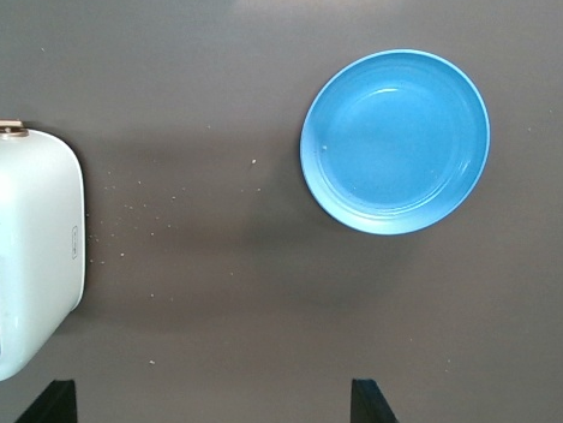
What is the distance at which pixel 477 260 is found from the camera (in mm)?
578

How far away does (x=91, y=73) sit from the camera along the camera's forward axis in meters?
0.493

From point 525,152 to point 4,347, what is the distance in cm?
57.8

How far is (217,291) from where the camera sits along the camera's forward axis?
579mm

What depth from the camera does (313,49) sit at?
19.54 inches

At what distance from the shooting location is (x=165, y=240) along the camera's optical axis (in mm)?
556

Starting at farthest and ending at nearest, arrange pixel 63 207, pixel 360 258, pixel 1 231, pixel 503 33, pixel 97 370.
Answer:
1. pixel 97 370
2. pixel 360 258
3. pixel 503 33
4. pixel 63 207
5. pixel 1 231

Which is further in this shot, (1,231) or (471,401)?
(471,401)

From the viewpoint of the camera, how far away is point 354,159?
0.527 metres

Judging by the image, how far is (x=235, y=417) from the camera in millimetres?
641

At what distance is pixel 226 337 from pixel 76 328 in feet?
0.649

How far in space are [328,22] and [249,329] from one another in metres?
0.377

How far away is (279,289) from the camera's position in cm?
58.1

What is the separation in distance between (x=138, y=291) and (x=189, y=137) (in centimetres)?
20.7

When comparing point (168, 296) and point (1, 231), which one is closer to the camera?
point (1, 231)

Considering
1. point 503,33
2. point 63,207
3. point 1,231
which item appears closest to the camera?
point 1,231

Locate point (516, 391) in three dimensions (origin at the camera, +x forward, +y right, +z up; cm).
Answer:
(63.8, 31.1, -23.9)

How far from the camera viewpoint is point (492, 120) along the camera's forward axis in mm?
527

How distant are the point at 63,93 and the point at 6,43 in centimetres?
7.7

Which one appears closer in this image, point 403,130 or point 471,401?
point 403,130

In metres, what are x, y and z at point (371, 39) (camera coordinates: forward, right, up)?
(0.495, 0.094, 0.181)

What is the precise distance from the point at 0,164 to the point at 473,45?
48.0cm

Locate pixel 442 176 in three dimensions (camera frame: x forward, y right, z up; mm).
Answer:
(532, 178, 39)
